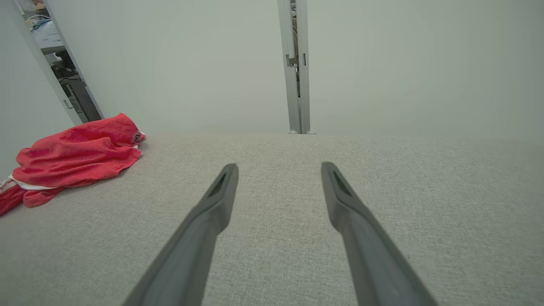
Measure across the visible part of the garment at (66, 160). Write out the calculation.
Actual size: about 10.2 cm
Endpoints: (56, 134), (77, 187)
Size in the image = sqrt((77 - 56)^2 + (187 - 134)^2) = 57 px
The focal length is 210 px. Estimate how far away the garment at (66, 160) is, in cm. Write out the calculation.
Distance = focal length * actual size / size in the image = 210 * 10.2 / 57 = 37.6 cm
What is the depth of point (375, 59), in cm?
59.9
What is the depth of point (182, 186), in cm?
33.8
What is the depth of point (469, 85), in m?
0.565
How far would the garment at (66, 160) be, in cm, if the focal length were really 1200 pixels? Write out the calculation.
Distance = focal length * actual size / size in the image = 1200 * 10.2 / 57 = 214.7 cm
